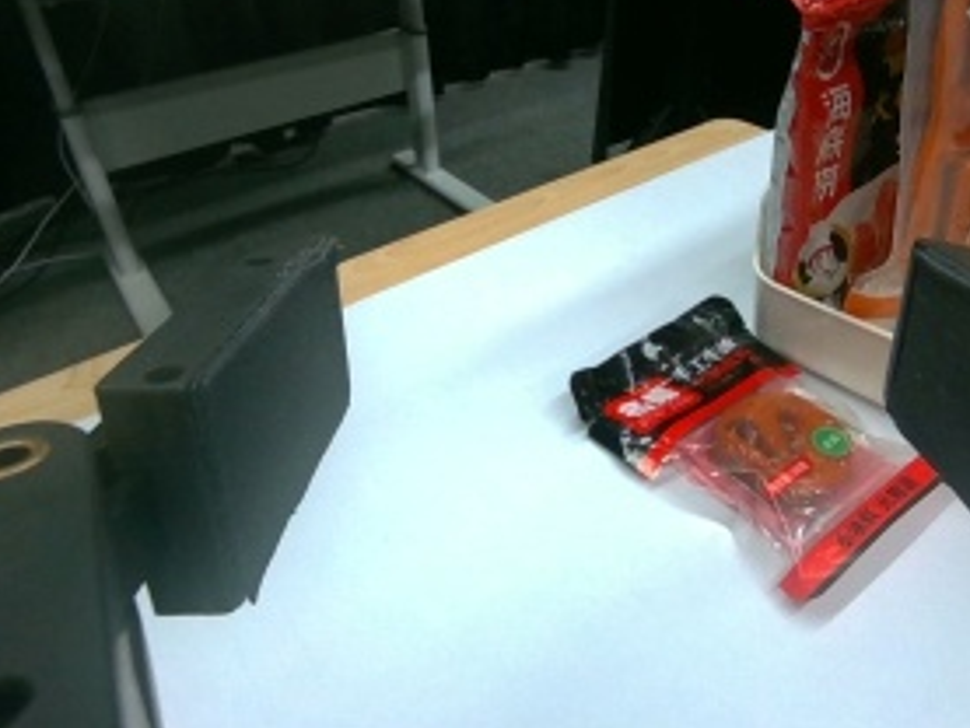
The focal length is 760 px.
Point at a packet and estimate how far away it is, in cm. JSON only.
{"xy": [709, 411], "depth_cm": 36.5}
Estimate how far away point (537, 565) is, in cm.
31.4
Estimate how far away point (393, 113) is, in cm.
245.2
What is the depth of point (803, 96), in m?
0.340
